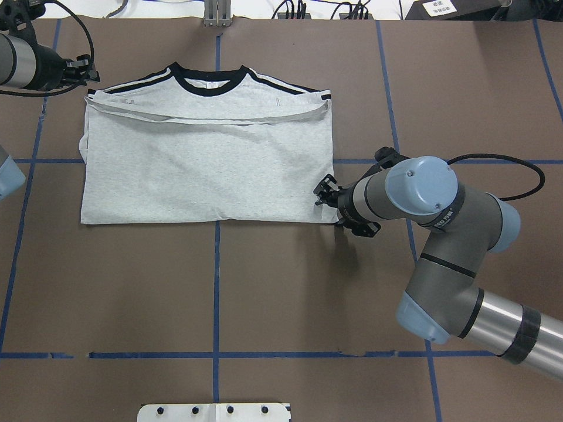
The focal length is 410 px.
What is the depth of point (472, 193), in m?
0.55
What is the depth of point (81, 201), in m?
0.85
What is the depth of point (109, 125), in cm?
89.9
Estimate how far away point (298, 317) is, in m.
0.79
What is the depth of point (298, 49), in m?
1.02
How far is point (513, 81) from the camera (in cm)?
98.1
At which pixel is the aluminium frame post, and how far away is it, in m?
(217, 13), 0.992 m
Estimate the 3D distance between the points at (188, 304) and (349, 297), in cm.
31.2
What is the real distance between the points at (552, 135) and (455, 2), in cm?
45.8
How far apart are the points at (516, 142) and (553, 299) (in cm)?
35.1
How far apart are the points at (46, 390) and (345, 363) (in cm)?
54.3
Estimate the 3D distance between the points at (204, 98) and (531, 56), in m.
0.81
